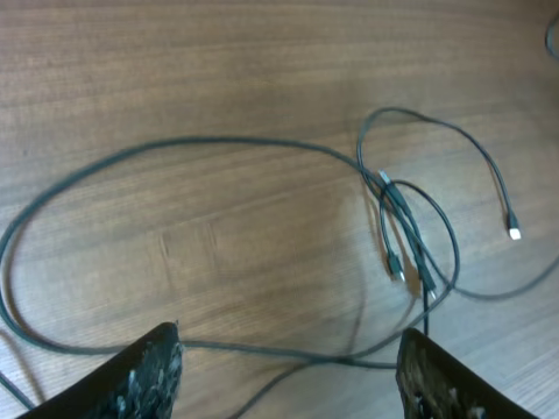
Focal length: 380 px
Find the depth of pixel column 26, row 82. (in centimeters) 27.2 cm
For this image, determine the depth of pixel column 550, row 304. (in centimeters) 40.1 cm
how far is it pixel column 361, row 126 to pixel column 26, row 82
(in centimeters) 27.4 cm
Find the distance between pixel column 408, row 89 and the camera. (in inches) 15.5 in
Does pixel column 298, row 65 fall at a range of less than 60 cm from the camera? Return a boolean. True
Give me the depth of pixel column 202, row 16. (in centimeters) 32.8 cm
